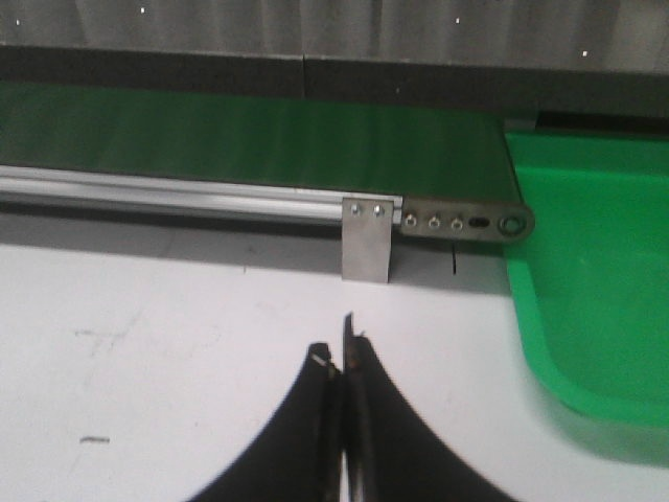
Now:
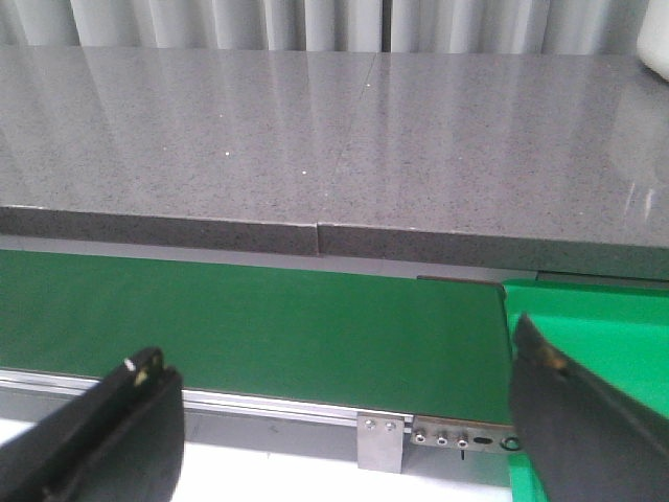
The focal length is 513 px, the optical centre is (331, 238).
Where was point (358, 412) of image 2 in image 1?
[343, 197]
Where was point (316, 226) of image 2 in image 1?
[302, 59]
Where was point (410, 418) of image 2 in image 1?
[400, 202]
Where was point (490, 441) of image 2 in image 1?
[487, 223]
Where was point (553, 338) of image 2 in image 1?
[553, 183]
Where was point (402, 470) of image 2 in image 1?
[390, 280]
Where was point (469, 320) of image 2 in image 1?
[466, 134]
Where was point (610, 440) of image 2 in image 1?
on the gripper
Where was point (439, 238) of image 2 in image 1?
[435, 73]
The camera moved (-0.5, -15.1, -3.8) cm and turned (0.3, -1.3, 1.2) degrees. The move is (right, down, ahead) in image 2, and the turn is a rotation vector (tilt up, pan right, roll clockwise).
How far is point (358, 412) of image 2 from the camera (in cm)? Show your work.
In image 1: (343, 197)
Lens distortion: small
With the camera's turn undone = (343, 197) rotated by (-0.3, 1.3, -1.2) degrees = (354, 199)
Disparity in y = 199 - 412 = -213 px
Pixels from centre = 199 - 238 = -39 px
Depth = (focal length * move down - pixels from centre * move ahead) / disparity = (513 * (-15.1) - (-39) * (-3.8)) / (-213) = (-7746.3 - 148.2) / (-213) = -7894.5 / (-213) = 37.1 cm
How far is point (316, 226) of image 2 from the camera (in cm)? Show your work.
In image 1: (302, 59)
Lens distortion: small
With the camera's turn undone = (302, 59) rotated by (-0.3, 1.3, -1.2) degrees = (310, 63)
Disparity in y = 63 - 226 = -163 px
Pixels from centre = 63 - 238 = -175 px
Depth = (focal length * move down - pixels from centre * move ahead) / disparity = (513 * (-15.1) - (-175) * (-3.8)) / (-163) = (-7746.3 - 665) / (-163) = -8411.3 / (-163) = 51.6 cm
